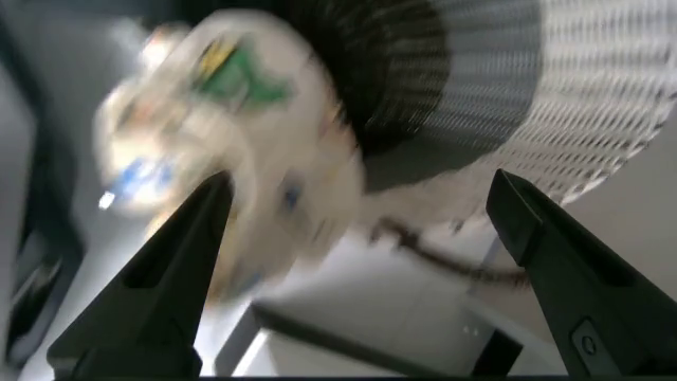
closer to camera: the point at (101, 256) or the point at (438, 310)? The point at (101, 256).
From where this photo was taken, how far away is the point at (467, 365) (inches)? 41.9 in.
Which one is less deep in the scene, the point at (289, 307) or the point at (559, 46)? The point at (559, 46).
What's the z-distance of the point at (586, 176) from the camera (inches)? 12.5 in.
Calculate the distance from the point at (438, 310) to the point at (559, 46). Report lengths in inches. 29.0 in.
